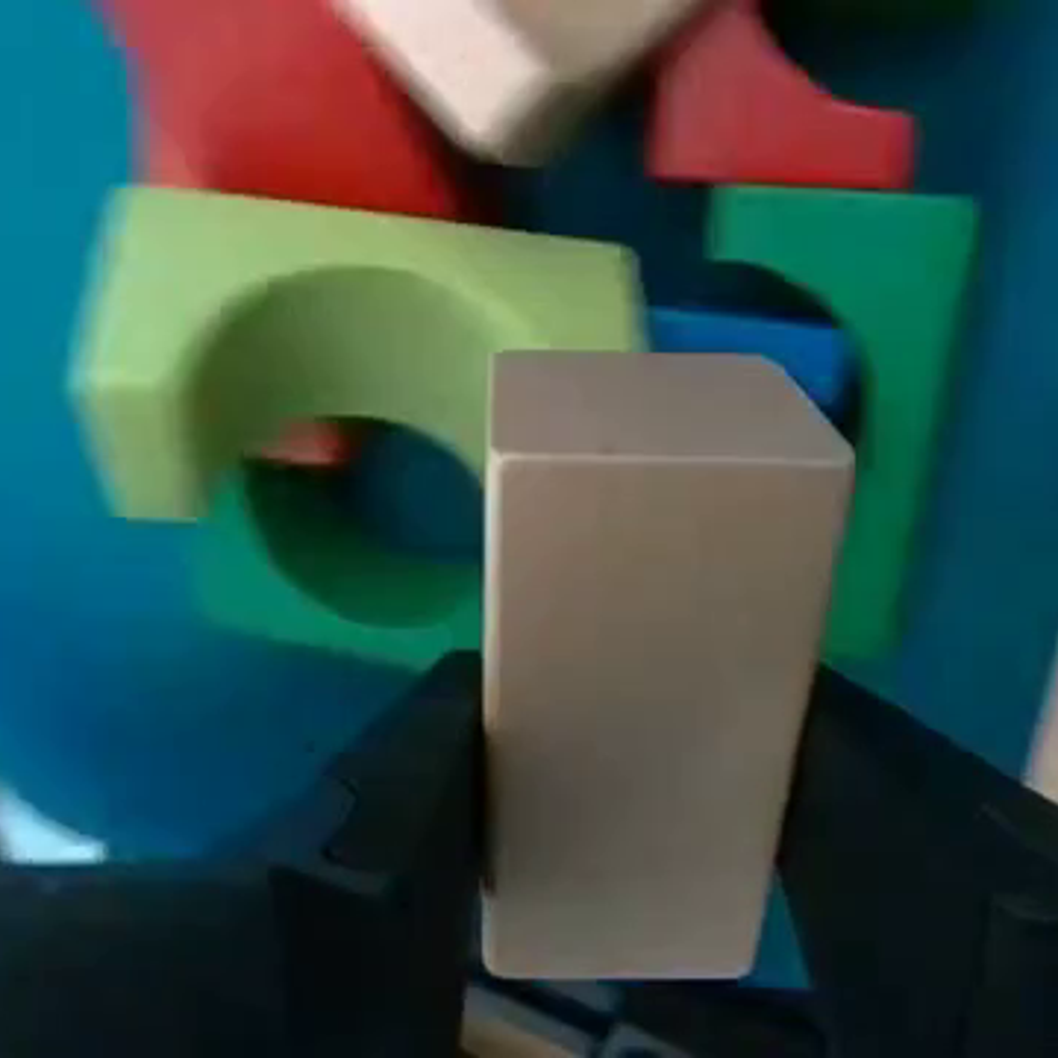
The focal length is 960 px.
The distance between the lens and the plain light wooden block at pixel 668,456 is 0.073 m.
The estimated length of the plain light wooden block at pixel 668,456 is 0.064 m.
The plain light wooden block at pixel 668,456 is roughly 0.028 m across.
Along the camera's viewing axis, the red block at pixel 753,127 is 0.098 m out.
